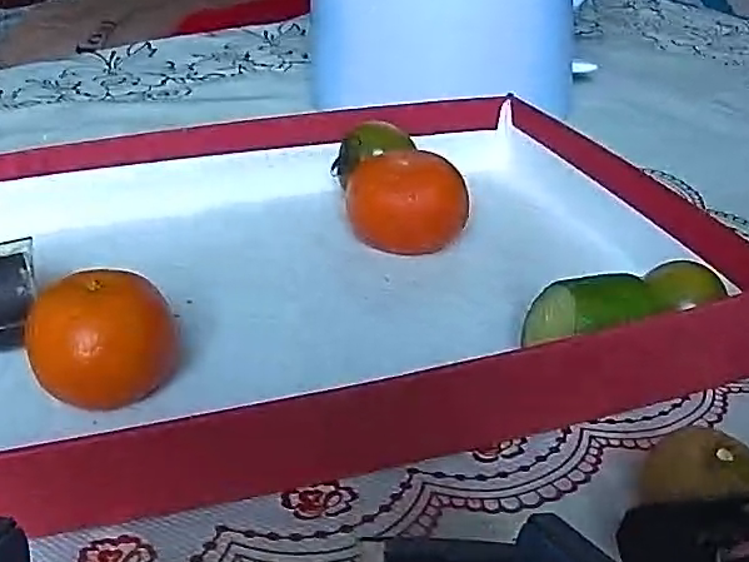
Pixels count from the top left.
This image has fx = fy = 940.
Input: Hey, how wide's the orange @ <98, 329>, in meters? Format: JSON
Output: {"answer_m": 0.043}
